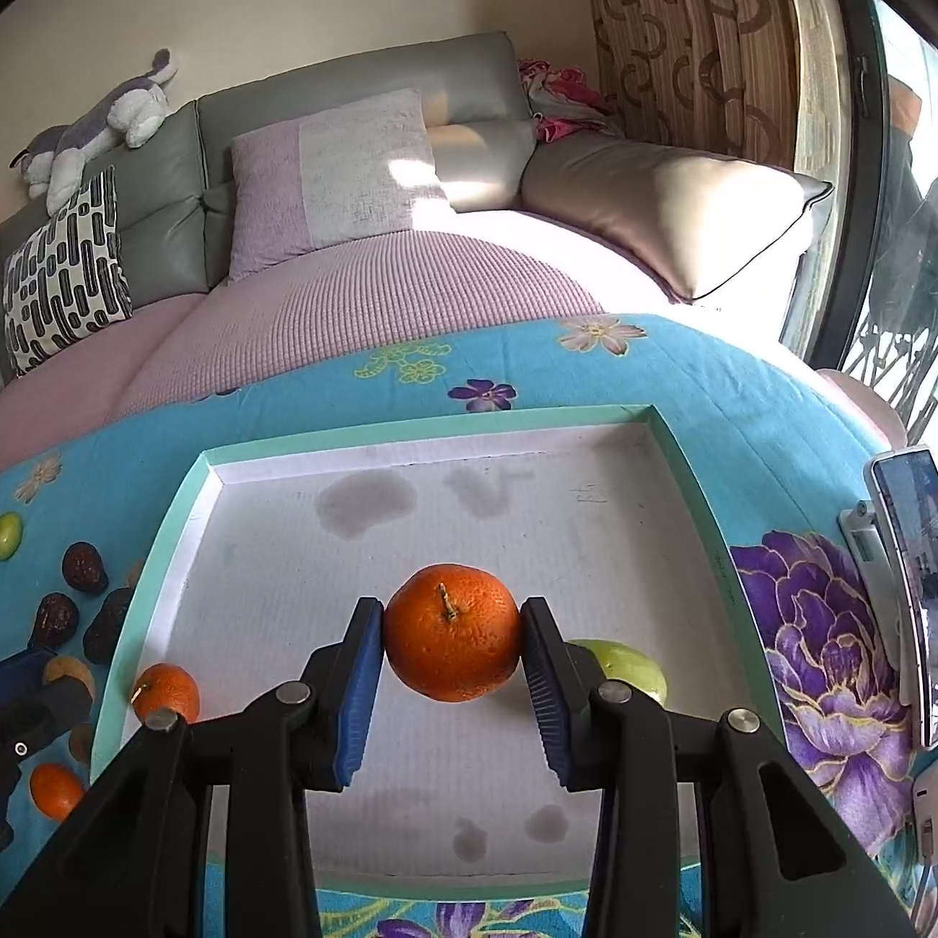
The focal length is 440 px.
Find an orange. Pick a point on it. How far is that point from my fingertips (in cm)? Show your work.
Where the fingertips would meet: pixel (451, 617), depth ≈ 12.9 cm
Orange: pixel (452, 632), depth ≈ 10.5 cm
Ahead = object depth − fingertip depth = 10.5 − 12.9 = -2.4 cm
Right of the fingertips ≈ 0.0 cm
Down from the fingertips ≈ -0.3 cm
Total distance = √(ahead² + right² + down²) = √((-2.4)² + 0.0² + (-0.3)²) = 2.4 cm
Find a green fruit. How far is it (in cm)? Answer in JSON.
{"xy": [630, 668], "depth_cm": 13.7}
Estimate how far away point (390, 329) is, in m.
0.420
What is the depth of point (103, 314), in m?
0.645
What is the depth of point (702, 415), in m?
0.269
